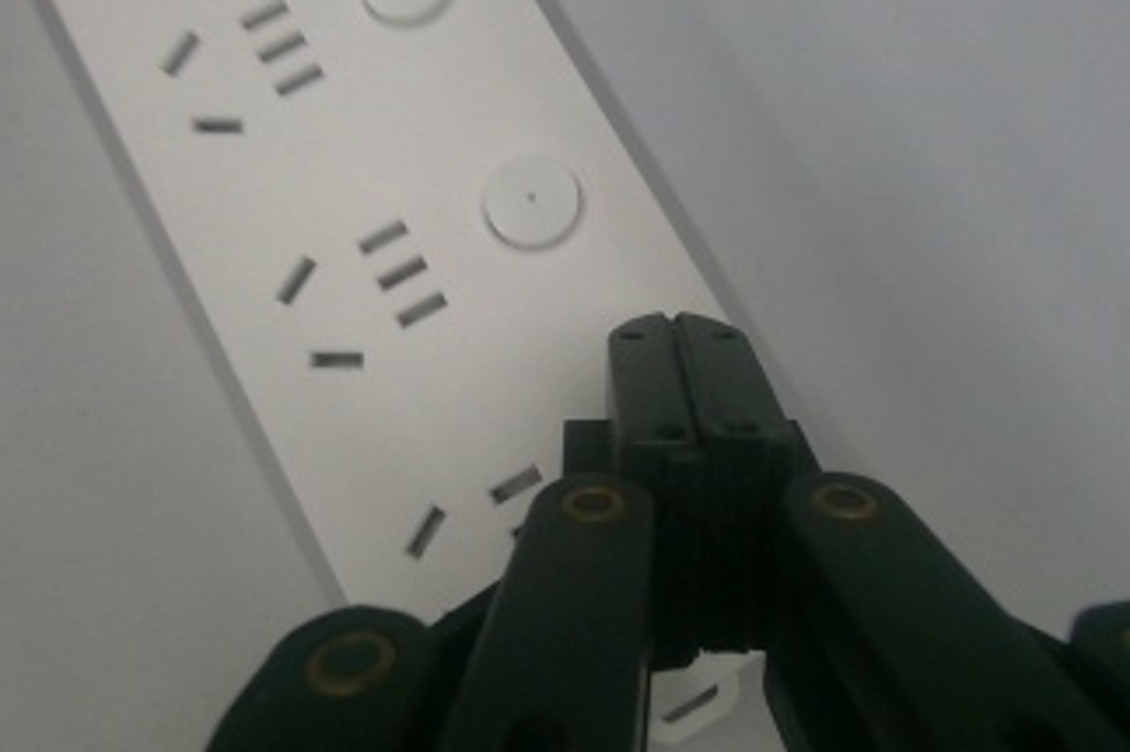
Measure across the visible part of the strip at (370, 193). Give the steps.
Real size ≈ 6.6 cm
Opposite edges: (195, 279), (588, 87)
Apparent size = √((588 − 195)² + (279 − 87)²) = 437 px
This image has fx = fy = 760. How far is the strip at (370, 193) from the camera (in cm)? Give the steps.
Depth = focal length × real size ÷ apparent size = 760 × 6.6 ÷ 437 = 11.5 cm
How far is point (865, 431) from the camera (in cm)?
14.0
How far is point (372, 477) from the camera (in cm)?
10.7
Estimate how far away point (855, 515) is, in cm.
6.7
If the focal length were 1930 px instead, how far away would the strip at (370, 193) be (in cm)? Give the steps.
Depth = focal length × real size ÷ apparent size = 1930 × 6.6 ÷ 437 = 29.1 cm
